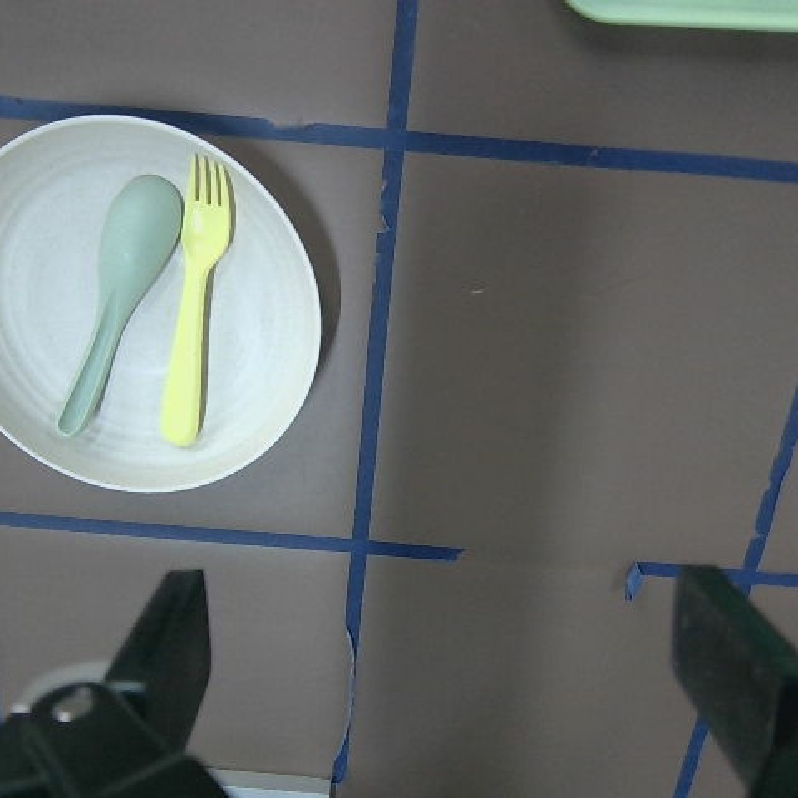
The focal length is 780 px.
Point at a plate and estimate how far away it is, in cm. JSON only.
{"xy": [20, 399], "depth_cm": 42.5}
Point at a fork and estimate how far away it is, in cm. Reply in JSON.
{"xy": [190, 300], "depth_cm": 40.9}
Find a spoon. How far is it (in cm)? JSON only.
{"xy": [112, 300], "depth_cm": 40.9}
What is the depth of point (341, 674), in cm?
50.7
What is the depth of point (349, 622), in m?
0.492
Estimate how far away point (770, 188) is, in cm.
39.2
